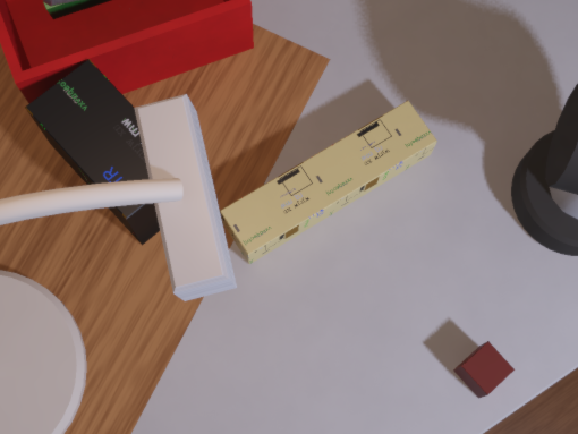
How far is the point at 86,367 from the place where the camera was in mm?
655

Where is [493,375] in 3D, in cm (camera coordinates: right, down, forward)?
(16.4, 12.7, 63.4)

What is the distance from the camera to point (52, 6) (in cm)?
70.6

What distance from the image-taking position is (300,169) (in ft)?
2.230

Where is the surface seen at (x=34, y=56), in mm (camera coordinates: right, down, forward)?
(-227, -143, 739)

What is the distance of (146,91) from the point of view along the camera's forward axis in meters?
0.734

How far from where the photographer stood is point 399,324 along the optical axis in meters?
0.676

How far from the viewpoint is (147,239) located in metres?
0.690

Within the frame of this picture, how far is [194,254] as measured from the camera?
0.355 meters

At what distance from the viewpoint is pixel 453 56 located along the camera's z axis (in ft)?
2.468

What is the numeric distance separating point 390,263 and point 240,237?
133 mm

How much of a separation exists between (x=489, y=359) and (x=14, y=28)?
0.496 m

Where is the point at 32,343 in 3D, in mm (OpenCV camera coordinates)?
(-204, 101, 648)

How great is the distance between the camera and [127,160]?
632 millimetres
